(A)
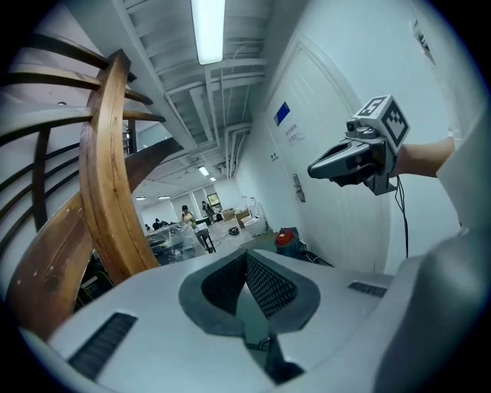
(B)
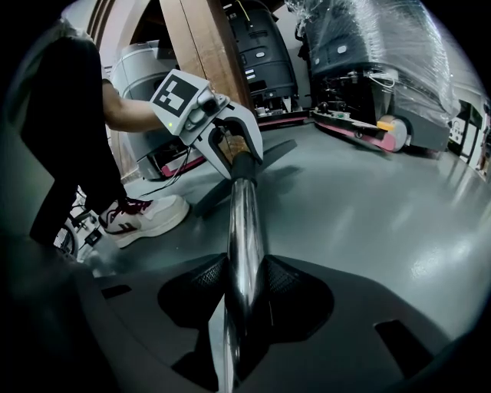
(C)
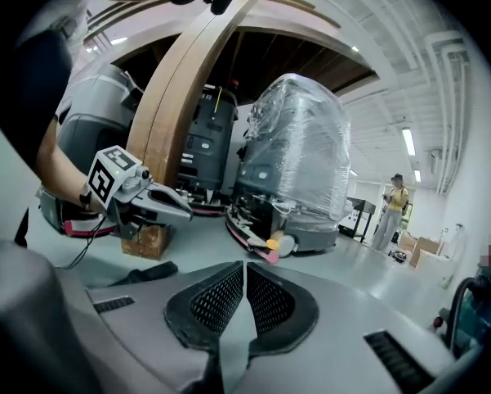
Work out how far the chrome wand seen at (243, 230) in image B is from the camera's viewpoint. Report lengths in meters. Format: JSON {"result_m": 0.10}
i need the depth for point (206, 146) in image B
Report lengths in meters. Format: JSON {"result_m": 0.17}
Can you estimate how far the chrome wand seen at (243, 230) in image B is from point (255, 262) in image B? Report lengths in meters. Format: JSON {"result_m": 0.03}
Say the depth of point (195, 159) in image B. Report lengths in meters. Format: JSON {"result_m": 0.51}
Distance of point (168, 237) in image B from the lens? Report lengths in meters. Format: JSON {"result_m": 0.22}
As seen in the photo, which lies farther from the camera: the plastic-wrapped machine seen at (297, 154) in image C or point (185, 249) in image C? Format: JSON {"result": "plastic-wrapped machine seen at (297, 154) in image C"}
